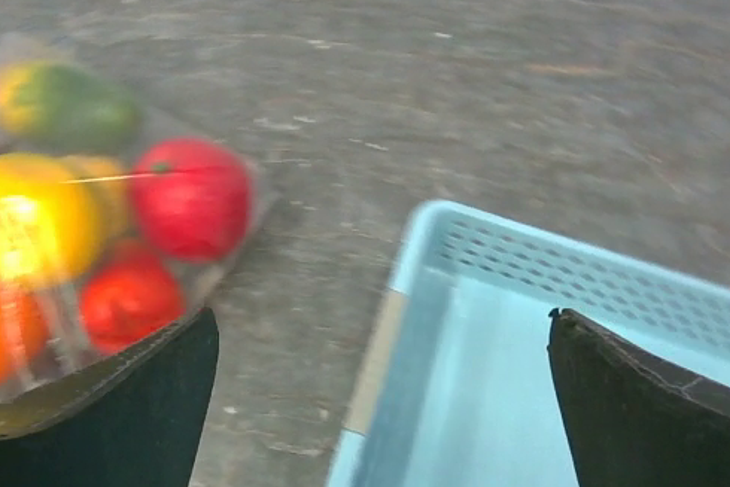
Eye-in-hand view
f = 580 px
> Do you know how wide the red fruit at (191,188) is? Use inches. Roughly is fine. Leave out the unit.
3
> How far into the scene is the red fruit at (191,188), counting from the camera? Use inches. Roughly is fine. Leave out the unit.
14
